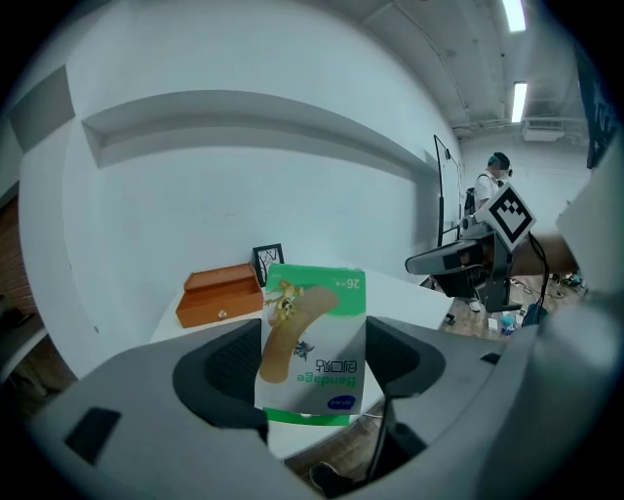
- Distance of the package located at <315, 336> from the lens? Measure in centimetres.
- ~8.2 cm.
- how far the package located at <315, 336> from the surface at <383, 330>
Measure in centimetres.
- ~4.0 cm.
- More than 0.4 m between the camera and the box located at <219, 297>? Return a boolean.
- True
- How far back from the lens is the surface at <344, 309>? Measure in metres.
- ~0.090 m.
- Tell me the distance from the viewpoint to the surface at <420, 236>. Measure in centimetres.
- ~164.2 cm.
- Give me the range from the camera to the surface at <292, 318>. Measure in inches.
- ~3.4 in.
